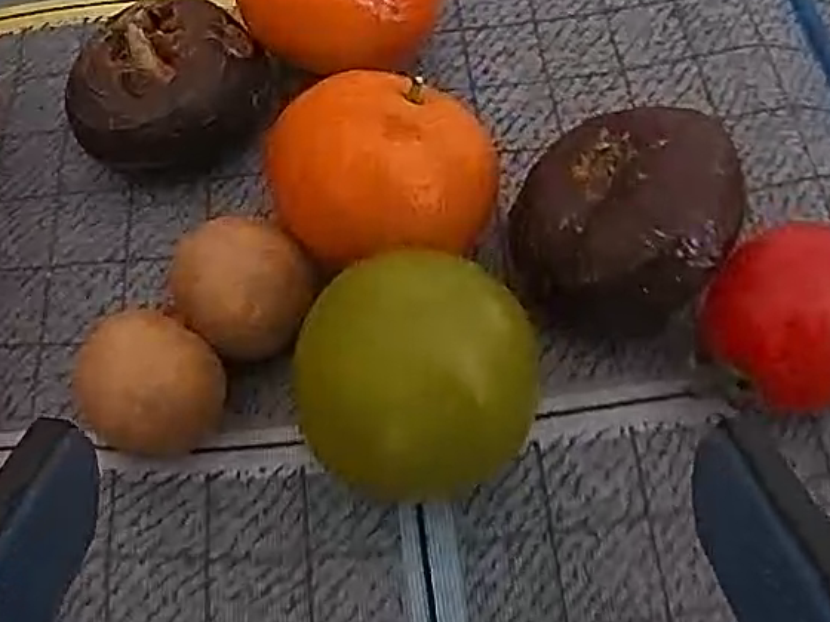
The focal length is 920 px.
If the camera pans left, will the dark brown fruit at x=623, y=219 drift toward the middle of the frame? no
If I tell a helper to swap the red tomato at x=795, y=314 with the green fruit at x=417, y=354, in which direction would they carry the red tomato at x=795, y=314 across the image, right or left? left
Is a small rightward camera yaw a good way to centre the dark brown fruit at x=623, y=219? yes
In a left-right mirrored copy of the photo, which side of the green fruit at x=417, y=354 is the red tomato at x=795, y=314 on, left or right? left
